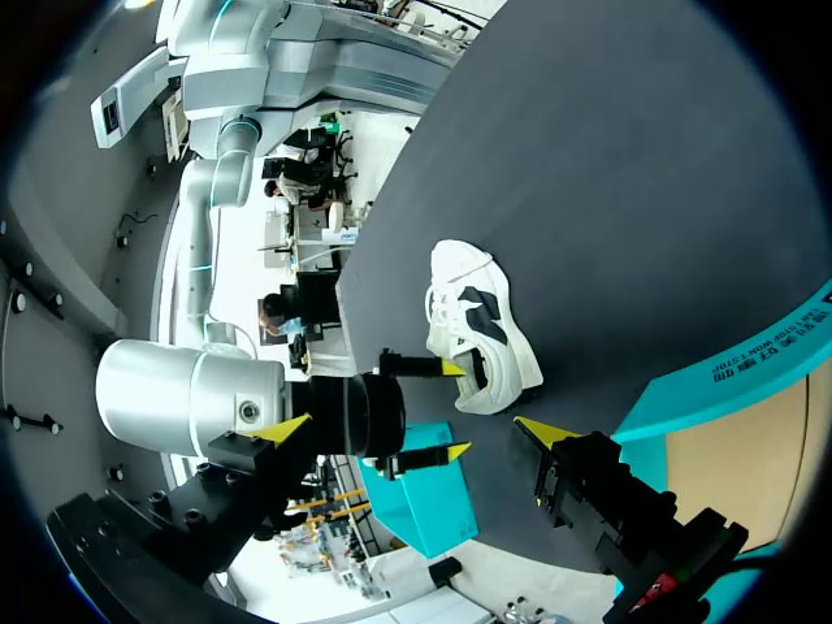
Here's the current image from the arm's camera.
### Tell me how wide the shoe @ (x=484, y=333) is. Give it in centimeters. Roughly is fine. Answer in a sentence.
From the image, the width of the shoe @ (x=484, y=333) is estimated at 13 centimeters.

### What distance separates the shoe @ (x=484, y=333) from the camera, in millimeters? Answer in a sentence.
The shoe @ (x=484, y=333) lies at roughly 349 millimeters from the camera.

